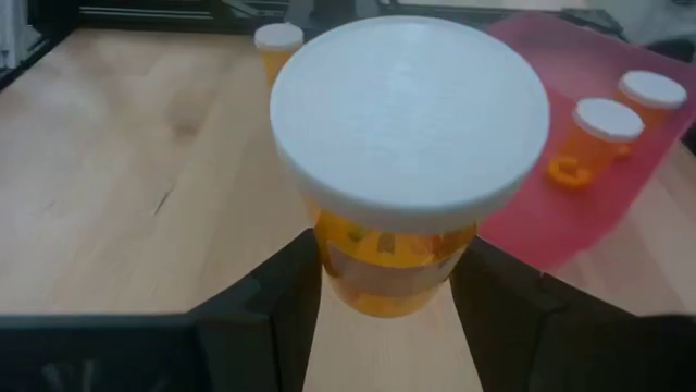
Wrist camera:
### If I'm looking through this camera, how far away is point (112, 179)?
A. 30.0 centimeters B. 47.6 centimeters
A

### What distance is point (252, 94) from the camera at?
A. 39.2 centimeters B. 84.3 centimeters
A

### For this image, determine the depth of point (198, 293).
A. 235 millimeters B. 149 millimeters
A

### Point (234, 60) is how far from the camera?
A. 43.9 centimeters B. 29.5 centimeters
A

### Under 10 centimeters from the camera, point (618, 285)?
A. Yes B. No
B

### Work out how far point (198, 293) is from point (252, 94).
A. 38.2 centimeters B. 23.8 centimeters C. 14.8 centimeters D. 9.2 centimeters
B

